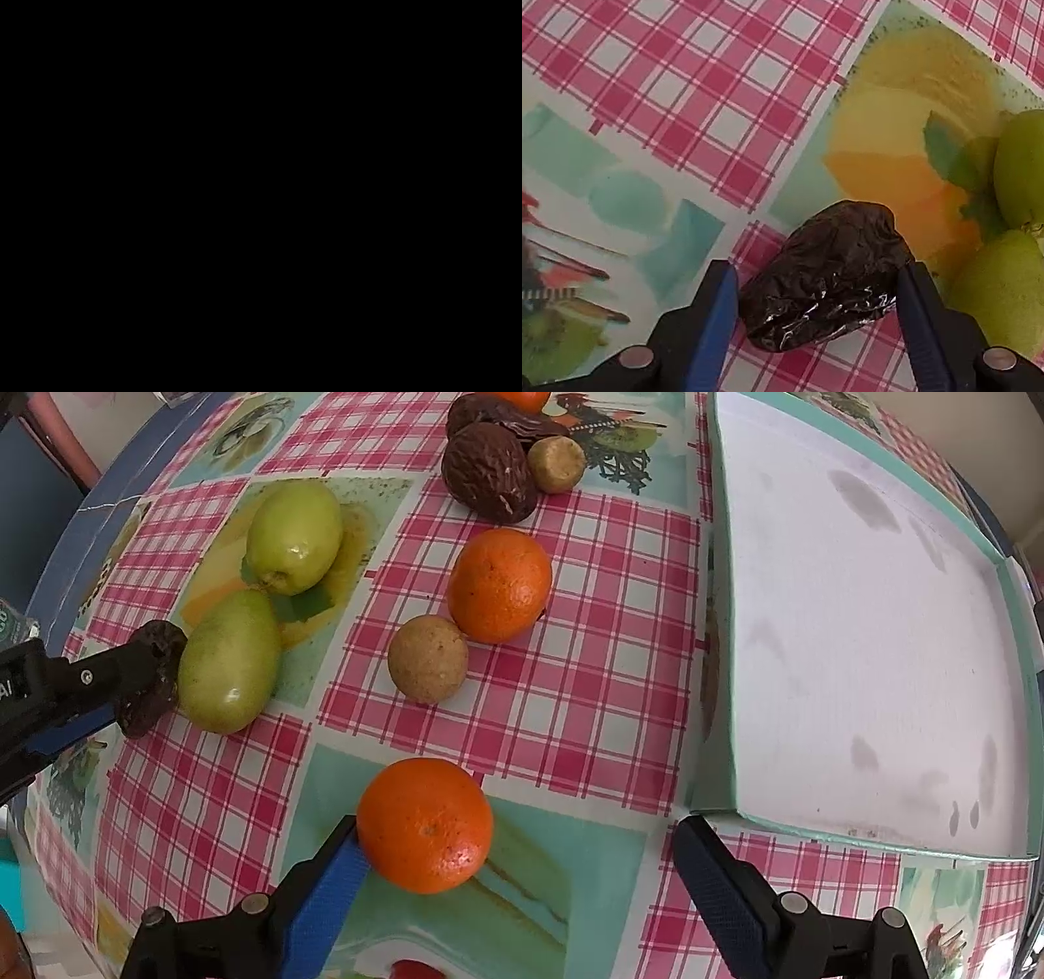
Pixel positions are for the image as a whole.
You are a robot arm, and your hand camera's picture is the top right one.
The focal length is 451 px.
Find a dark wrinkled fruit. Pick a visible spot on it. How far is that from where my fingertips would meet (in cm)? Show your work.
Where the fingertips would meet: pixel (811, 270), depth ~ 13.1 cm
Dark wrinkled fruit: pixel (827, 276), depth ~ 12.2 cm
Forward = object depth - fingertip depth = 12.2 - 13.1 = -0.9 cm
Right of the fingertips ~ 0.5 cm
Down from the fingertips ~ 0.0 cm
Straight-line distance = sqrt(forward**2 + right**2 + down**2) = sqrt((-0.9)**2 + 0.5**2 + 0.0**2) = 1.0 cm
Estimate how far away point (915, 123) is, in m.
0.18
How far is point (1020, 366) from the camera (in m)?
0.07
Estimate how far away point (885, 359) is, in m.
0.14
